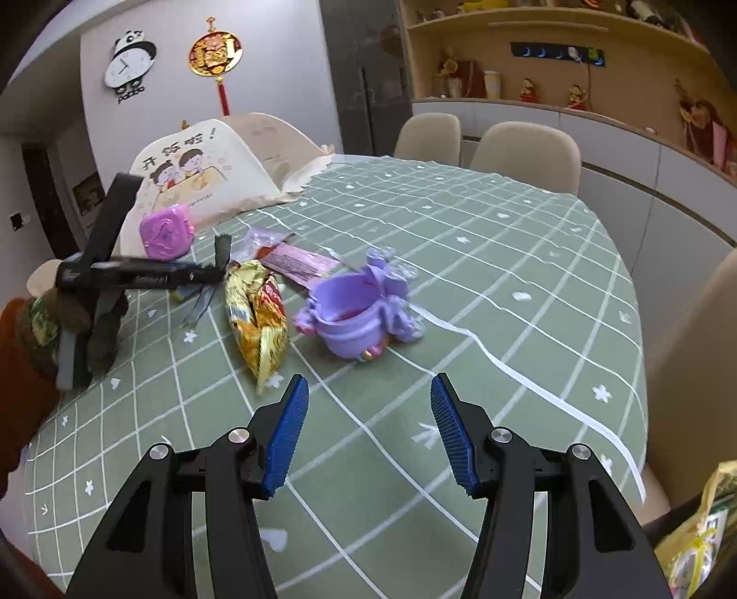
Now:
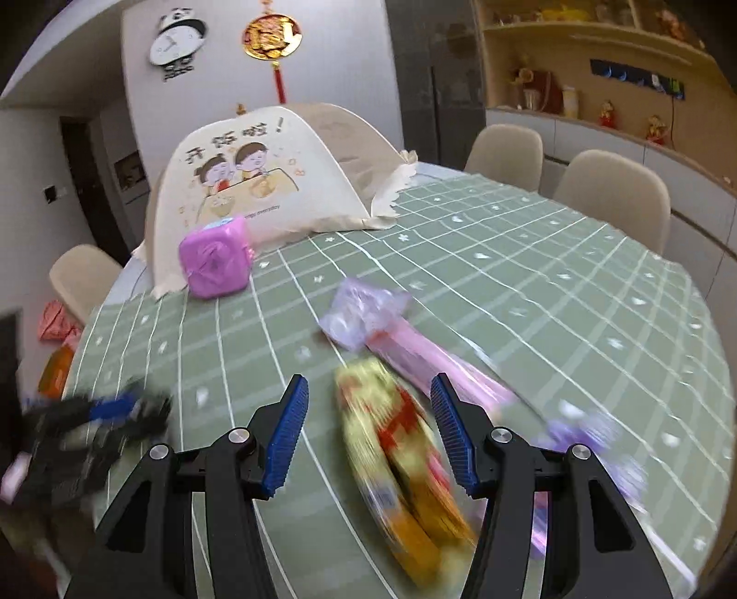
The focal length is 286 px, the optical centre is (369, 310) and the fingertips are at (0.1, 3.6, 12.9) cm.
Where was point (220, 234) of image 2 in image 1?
[168, 212]
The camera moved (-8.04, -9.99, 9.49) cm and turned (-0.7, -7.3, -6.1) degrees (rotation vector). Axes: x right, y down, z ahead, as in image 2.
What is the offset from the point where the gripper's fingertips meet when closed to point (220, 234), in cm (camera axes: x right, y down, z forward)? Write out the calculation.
Match in image 1: (168, 212)
Lens distortion: too large to triangulate
Depth ≈ 28.2 cm
Right of the camera ≈ -16.7 cm
Down from the camera ≈ -8.6 cm
From the fingertips = (right, down, depth) - fingertips = (-16.7, -8.6, 28.2) - (0.1, 3.6, 12.9) = (-16.8, -12.2, 15.3) cm
Between the fingers? no
